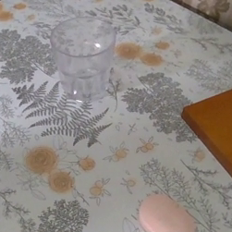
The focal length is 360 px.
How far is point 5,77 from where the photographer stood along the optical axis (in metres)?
0.537

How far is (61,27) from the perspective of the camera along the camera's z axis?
477mm

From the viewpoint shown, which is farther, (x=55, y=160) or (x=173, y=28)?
(x=173, y=28)

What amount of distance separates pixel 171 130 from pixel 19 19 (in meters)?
0.351

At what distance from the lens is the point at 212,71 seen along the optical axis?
0.556 m

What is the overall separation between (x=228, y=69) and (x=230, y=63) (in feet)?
0.050

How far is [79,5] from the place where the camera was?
66.7cm

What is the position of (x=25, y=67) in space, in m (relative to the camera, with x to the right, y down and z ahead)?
(-0.141, -0.075, 0.552)

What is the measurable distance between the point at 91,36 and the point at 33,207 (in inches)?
9.72

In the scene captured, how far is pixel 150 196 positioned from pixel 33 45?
0.333m

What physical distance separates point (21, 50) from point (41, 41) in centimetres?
3.9

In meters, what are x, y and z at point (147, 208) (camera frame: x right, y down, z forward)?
(0.032, 0.096, 0.380)

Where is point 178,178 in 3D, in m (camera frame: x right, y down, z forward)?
(0.071, 0.073, 0.433)

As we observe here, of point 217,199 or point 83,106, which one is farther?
point 83,106

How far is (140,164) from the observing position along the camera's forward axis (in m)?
0.444

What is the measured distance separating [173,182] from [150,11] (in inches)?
13.65

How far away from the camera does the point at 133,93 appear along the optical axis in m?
0.521

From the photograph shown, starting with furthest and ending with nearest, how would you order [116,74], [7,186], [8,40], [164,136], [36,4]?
1. [36,4]
2. [8,40]
3. [116,74]
4. [164,136]
5. [7,186]

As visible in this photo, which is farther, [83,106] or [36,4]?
[36,4]

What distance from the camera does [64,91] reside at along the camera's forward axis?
0.520 m

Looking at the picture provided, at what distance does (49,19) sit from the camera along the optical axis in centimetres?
64.0

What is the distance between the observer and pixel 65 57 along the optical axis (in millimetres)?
438

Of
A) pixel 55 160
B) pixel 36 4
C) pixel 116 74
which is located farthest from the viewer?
pixel 36 4
